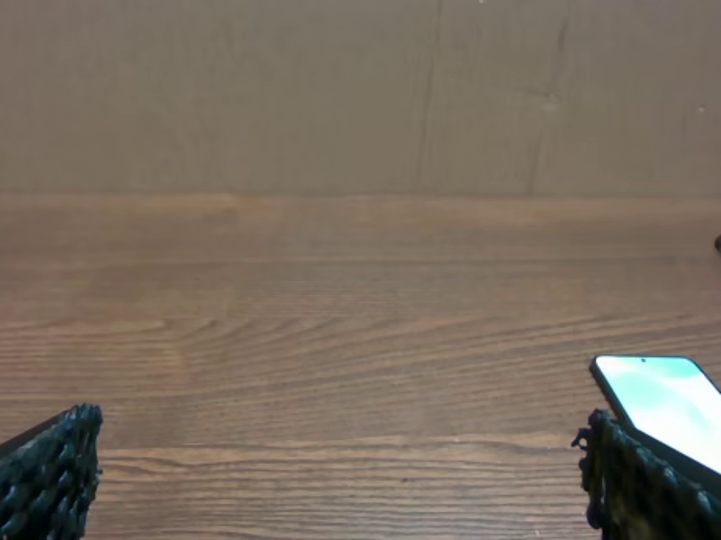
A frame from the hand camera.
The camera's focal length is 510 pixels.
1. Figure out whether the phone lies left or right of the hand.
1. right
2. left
1
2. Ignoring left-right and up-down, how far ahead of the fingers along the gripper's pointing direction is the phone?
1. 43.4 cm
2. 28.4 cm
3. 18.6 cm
3
